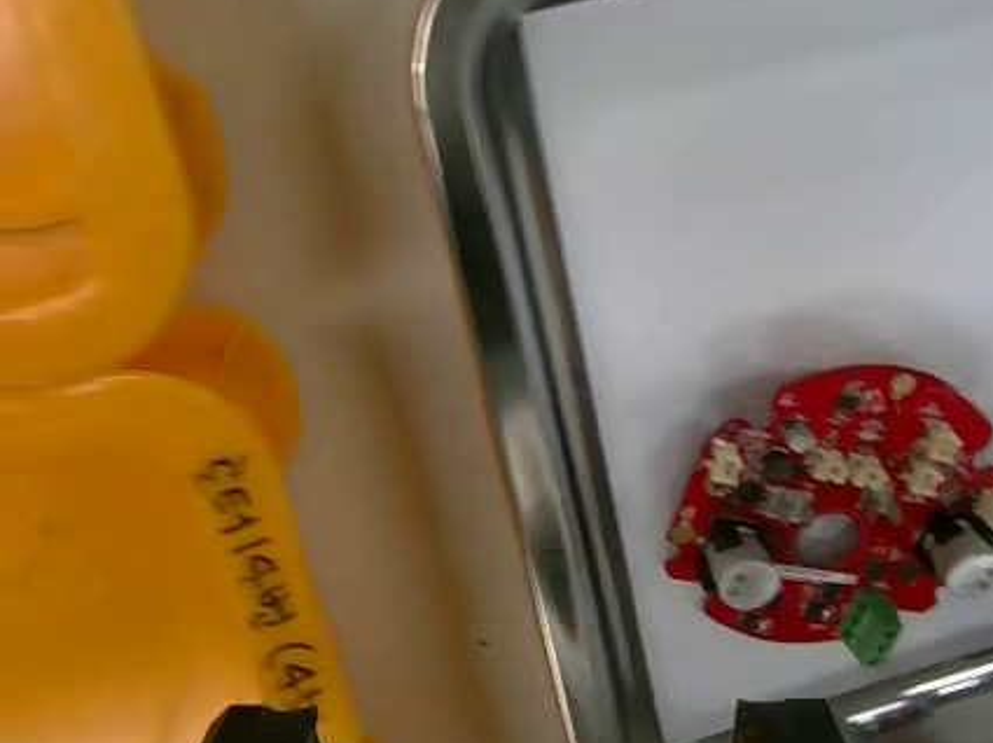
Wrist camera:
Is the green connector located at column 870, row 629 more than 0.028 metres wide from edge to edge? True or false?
False.

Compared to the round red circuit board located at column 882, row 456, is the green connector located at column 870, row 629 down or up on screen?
Down.

